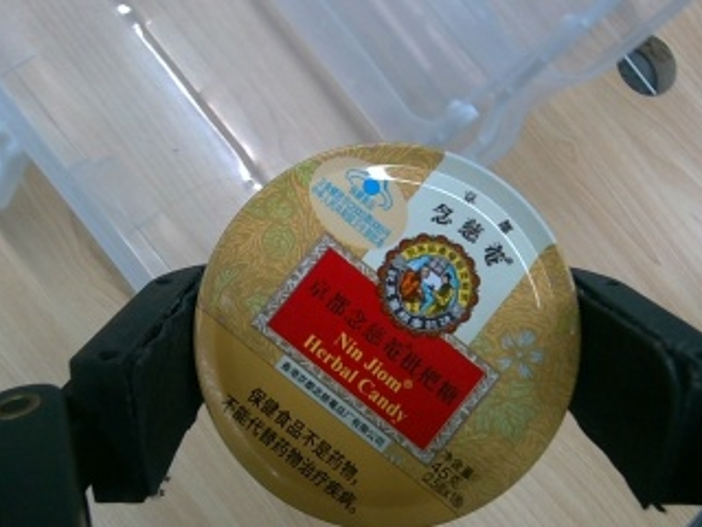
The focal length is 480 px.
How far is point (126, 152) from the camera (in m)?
0.284
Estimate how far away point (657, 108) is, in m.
0.346
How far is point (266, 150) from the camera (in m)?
0.297
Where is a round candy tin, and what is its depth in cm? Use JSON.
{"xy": [387, 341], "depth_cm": 7.8}
